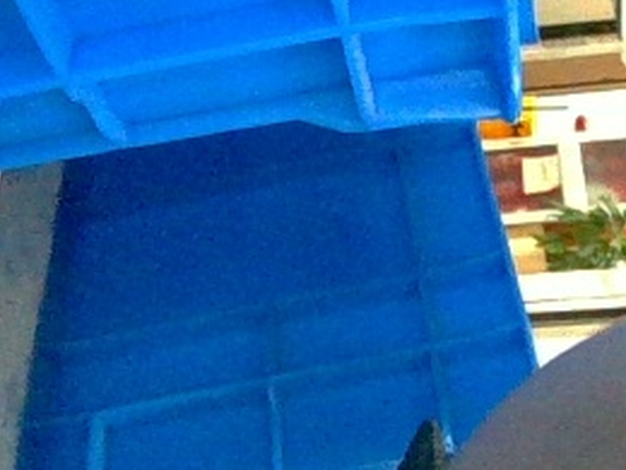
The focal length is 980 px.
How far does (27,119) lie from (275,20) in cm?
5.2

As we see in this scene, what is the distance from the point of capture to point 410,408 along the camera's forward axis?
0.27 metres

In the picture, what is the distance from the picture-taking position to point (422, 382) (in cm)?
27.3

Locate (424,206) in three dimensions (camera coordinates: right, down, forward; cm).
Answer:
(3.7, -0.9, 31.8)

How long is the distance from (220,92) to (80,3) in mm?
29

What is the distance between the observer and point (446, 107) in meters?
0.18

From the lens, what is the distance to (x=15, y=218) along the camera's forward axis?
0.932 feet

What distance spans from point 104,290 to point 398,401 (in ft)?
0.36

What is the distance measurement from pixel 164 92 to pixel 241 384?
0.426 ft

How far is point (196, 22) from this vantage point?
0.516ft

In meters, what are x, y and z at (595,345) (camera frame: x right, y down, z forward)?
(0.024, 0.010, 0.081)

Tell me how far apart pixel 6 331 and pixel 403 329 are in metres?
0.11

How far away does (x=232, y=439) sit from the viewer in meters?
0.28

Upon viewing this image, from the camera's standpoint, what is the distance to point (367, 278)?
0.30m

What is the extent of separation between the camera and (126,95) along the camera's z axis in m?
0.18

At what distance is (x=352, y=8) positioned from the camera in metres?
0.15

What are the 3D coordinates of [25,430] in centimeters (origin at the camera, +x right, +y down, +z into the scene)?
(-8.3, 5.7, 29.5)
